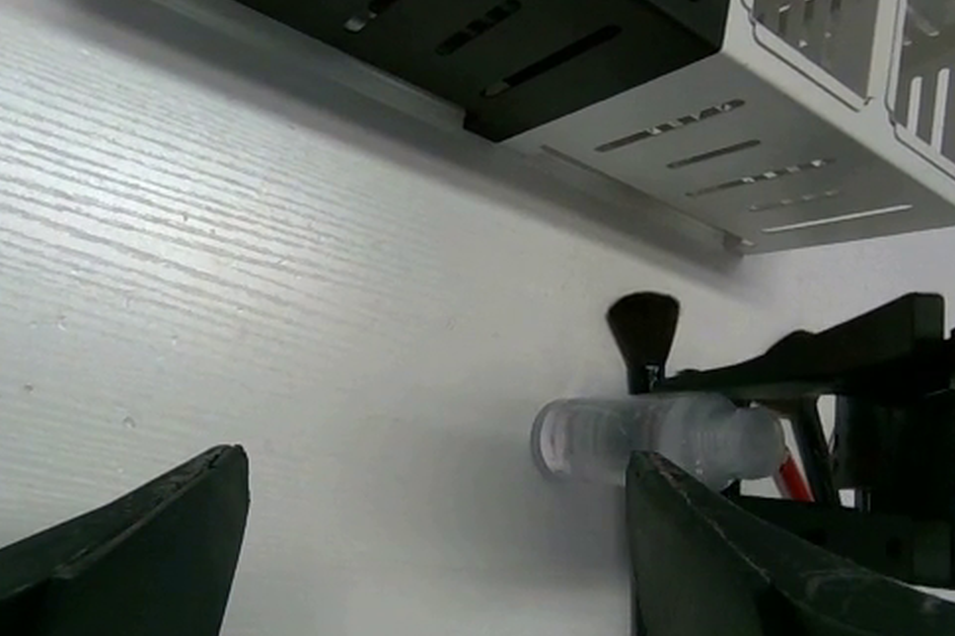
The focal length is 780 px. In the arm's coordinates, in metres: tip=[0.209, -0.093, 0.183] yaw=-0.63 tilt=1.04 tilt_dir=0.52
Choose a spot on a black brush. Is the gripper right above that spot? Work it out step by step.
Black brush: pixel (640, 320)
Spot straight below the gripper: (186, 431)
Offset right in the image ~ 0.225 m
Offset up in the image ~ 0.054 m
Image right, in the arm's axes = (cos(yaw), sin(yaw)) = (cos(-0.63), sin(-0.63)) = (0.808, -0.589)
Image up, in the arm's axes = (-sin(yaw), cos(yaw)) = (0.589, 0.808)
Move = offset right * image right + offset up * image up = 0.225 * (0.808, -0.589) + 0.054 * (0.589, 0.808) = (0.214, -0.089) m
Goal = tip + move = (0.209, -0.093) + (0.214, -0.089) = (0.423, -0.182) m
Distance to move = sqrt(0.214**2 + (-0.089)**2) = 0.232 m
Lined up (within 0.02 m)? 0.232 >= 0.02, so no
